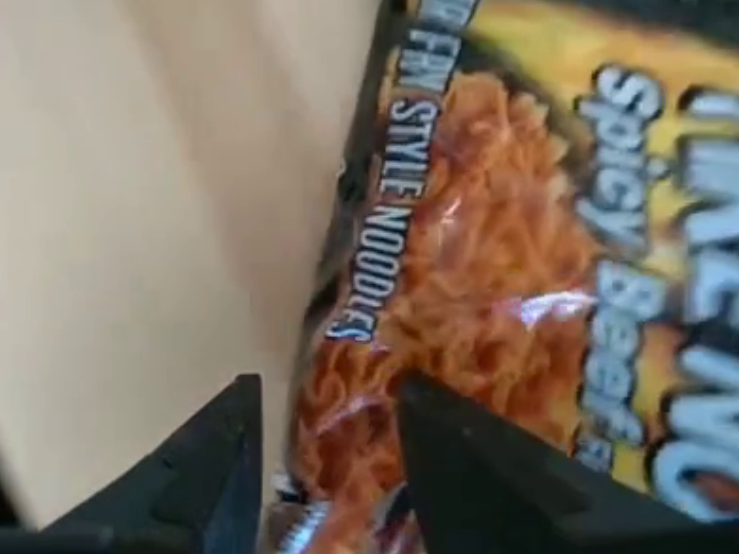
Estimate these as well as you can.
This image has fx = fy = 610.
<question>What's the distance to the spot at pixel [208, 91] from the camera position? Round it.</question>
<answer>The spot at pixel [208, 91] sits about 12 cm away.</answer>
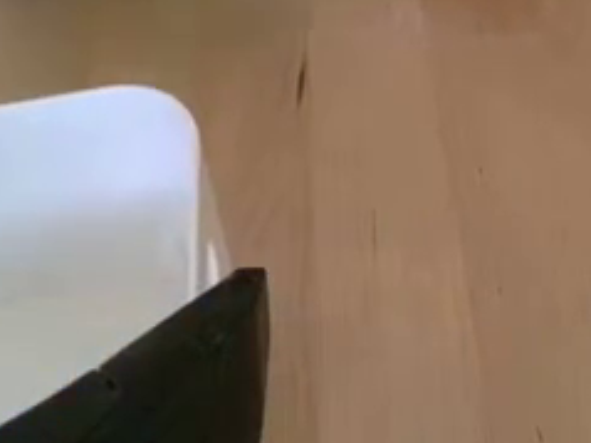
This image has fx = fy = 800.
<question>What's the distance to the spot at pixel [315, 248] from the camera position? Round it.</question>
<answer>The spot at pixel [315, 248] sits about 26 cm away.</answer>
